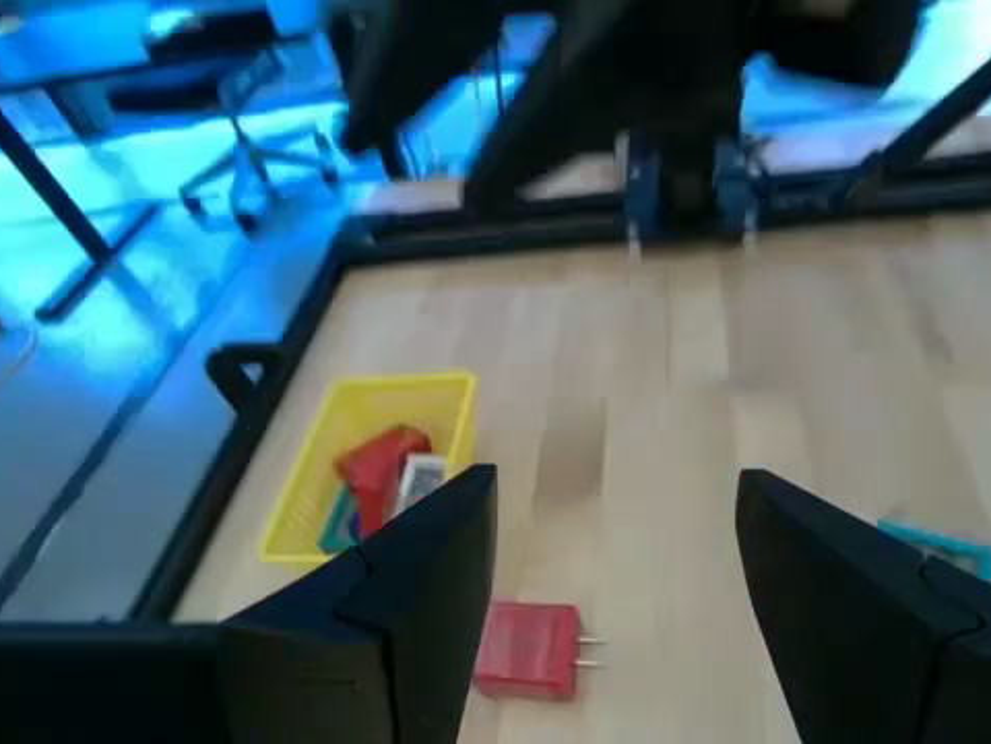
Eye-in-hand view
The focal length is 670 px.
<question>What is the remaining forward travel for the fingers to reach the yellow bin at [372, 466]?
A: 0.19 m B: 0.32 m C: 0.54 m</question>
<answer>B</answer>
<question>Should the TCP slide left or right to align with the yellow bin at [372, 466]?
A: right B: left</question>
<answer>B</answer>
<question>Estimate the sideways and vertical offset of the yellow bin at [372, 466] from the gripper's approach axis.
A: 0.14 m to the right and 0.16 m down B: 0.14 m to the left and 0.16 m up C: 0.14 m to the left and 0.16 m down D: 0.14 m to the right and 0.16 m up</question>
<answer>C</answer>
